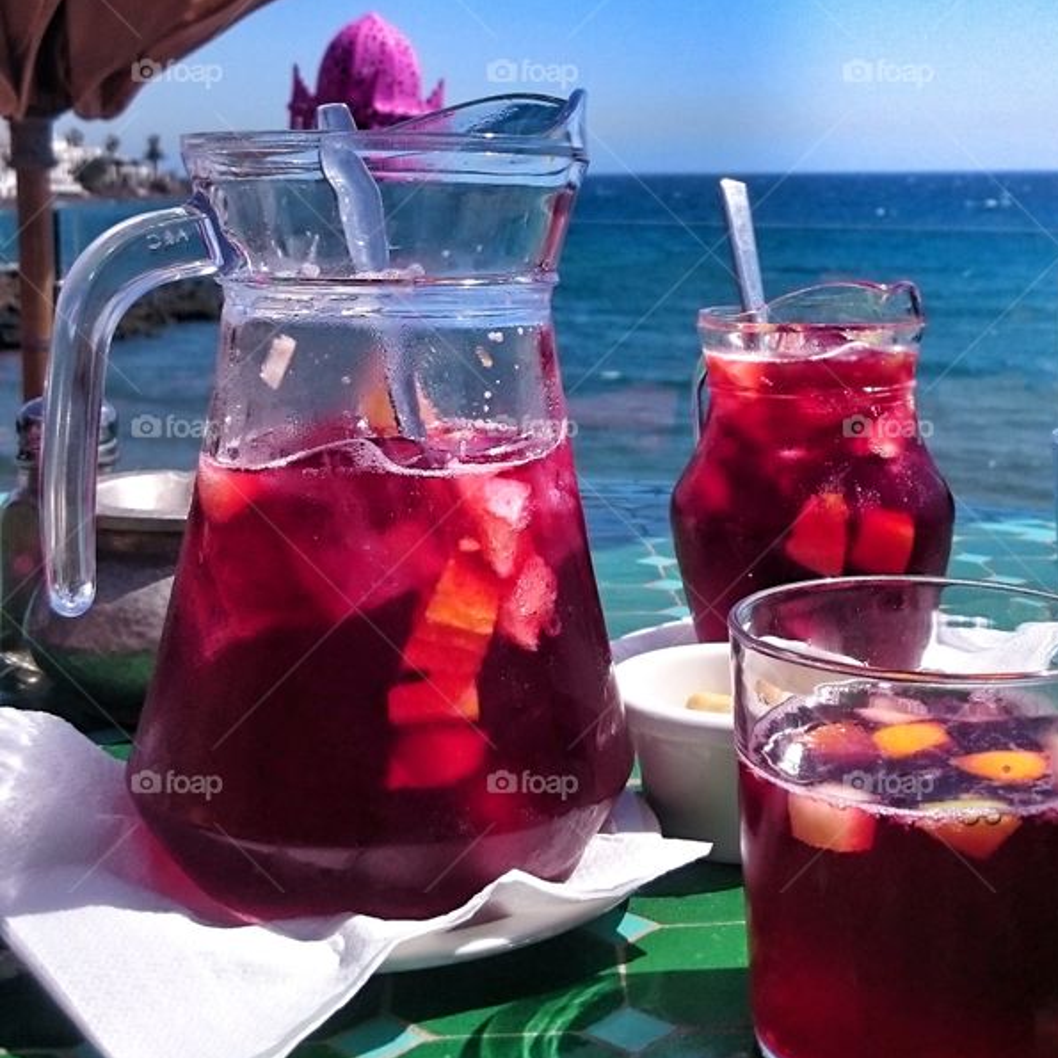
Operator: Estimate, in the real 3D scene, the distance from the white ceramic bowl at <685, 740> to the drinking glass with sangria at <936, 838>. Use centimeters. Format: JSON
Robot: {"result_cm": 12.9}
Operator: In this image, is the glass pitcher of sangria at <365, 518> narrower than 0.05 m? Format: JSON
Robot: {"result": false}
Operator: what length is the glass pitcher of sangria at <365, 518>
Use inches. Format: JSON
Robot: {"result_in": 7.4}
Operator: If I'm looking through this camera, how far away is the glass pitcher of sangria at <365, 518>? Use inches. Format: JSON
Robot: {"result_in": 18.8}
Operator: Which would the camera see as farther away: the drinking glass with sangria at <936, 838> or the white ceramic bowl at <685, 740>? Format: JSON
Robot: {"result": "white ceramic bowl"}
